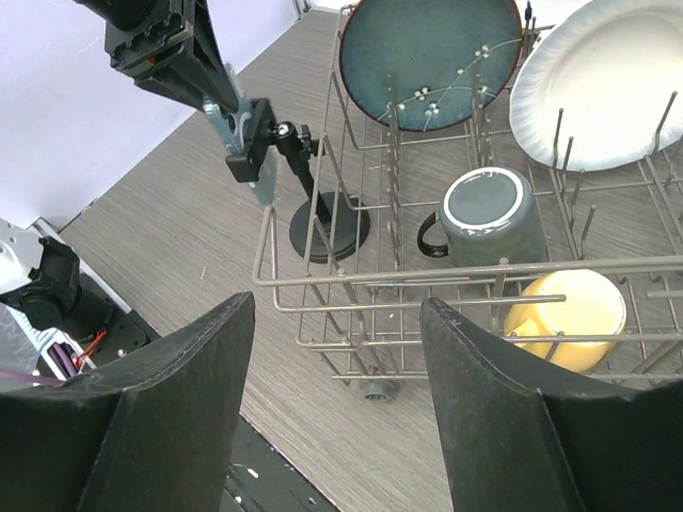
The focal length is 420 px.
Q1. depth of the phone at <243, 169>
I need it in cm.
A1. The phone at <243, 169> sits about 40cm away.

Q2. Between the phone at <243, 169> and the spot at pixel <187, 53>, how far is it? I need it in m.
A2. About 0.12m.

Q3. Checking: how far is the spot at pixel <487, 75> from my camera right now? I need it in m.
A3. 0.51m.

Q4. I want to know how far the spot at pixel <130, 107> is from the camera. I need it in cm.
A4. Maybe 79cm.

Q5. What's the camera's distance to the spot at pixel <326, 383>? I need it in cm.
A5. It's about 46cm away.

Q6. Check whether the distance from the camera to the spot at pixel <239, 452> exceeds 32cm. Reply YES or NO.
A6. YES

